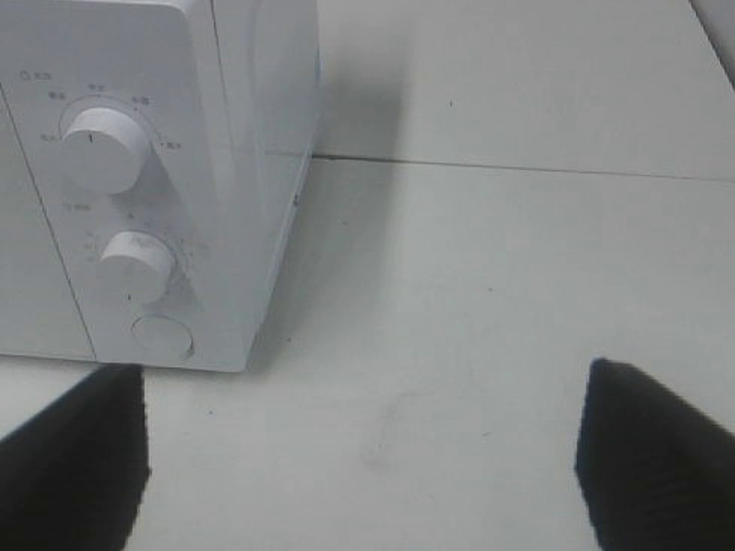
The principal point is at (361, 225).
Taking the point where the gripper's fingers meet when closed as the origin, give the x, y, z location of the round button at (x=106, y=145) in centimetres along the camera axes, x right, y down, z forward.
(-11.4, -6.5, 21.4)
